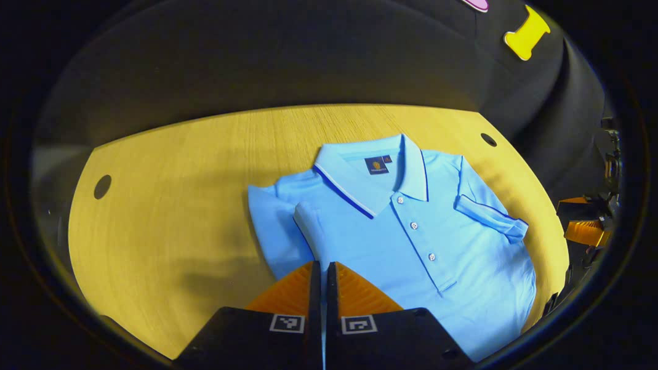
- Measure the light blue polo shirt located at (413, 240) to the point at (305, 133), straight line.
- 23.6 centimetres
- How far back is the point at (416, 157) relative to the point at (399, 262), as seen by the camera?
- 10.4 centimetres
- Estimate the distance between the camera and the point at (469, 245).
- 20.5 centimetres
